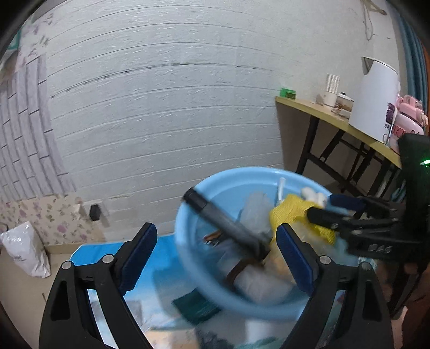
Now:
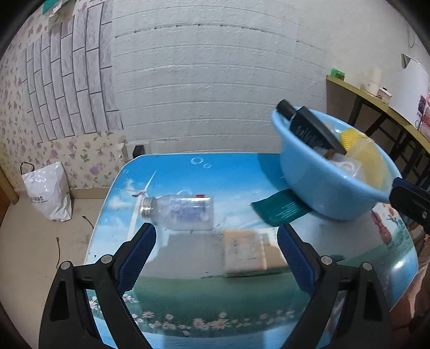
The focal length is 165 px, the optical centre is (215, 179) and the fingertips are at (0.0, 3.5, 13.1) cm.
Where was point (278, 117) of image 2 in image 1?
[186, 212]
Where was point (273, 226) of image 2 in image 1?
[193, 322]
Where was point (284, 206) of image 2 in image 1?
[203, 302]
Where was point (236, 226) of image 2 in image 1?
[160, 322]
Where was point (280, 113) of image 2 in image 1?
[189, 205]
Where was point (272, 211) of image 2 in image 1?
[192, 308]
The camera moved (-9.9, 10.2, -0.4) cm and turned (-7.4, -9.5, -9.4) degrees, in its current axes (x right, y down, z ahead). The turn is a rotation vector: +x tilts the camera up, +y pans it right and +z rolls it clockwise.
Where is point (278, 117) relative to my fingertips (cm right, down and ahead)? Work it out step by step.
Match in image 1: (186, 212)
Lens distortion: too large to triangulate
Depth ≈ 20.9 cm
Right of the camera ≈ 8.9 cm
Down from the camera ≈ -8.7 cm
Offset = (right, down, depth) - fingertips = (8.9, -8.7, 20.9) - (0.0, 3.5, 13.1) = (8.9, -12.2, 7.8) cm
Between the fingers? no
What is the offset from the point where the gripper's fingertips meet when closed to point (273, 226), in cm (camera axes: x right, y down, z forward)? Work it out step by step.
Match in image 1: (193, 322)
Lens distortion: too large to triangulate
Depth ≈ 18.6 cm
Right of the camera ≈ 7.0 cm
Down from the camera ≈ 5.7 cm
Offset = (right, down, depth) - fingertips = (7.0, 5.7, 18.6) - (0.0, 3.5, 13.1) = (7.0, 2.2, 5.5) cm
Between the fingers? no
